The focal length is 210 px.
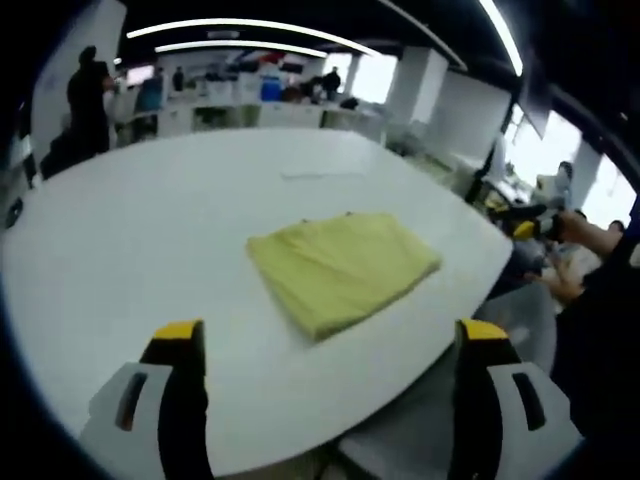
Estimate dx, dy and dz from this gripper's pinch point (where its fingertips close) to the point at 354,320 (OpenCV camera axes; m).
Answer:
(0.041, 0.073, 0.167)

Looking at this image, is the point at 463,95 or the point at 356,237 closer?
the point at 356,237

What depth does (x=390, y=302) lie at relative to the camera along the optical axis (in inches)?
13.09

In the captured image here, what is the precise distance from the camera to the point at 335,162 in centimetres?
77.4

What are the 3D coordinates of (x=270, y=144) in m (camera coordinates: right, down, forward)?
(-0.238, -0.375, 0.801)

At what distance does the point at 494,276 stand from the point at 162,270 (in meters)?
0.76

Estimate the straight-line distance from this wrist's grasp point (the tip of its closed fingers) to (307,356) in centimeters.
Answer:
15.9

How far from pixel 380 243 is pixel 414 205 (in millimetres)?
286

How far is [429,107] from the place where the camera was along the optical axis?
141.26 inches

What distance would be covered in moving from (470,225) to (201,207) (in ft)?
2.72

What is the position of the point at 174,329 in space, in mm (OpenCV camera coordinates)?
(-72, 44, 73)

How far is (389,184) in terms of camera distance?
72.6 centimetres

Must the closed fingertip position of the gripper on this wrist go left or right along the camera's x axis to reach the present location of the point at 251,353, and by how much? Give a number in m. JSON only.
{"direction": "left", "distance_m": 0.094}

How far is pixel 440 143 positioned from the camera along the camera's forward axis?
13.498 feet

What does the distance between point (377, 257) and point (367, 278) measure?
0.07 meters

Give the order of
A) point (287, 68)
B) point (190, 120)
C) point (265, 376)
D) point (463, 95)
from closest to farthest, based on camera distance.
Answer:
point (265, 376) < point (190, 120) < point (463, 95) < point (287, 68)

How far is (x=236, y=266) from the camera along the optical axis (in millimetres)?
326

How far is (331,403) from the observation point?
19.7 cm

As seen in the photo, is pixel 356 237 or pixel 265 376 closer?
pixel 265 376

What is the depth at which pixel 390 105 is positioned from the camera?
3.90 meters

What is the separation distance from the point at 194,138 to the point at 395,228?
905 mm

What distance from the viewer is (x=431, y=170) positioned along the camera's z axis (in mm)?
3734

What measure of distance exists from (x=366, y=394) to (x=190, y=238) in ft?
1.27

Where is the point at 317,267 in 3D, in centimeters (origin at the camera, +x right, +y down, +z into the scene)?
(-1.8, 5.4, 35.7)

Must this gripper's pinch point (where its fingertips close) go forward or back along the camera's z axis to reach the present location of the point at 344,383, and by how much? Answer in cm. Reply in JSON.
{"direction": "forward", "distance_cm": 9.6}

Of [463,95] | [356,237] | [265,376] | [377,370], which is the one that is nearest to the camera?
[265,376]

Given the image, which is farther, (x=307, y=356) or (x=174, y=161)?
(x=174, y=161)
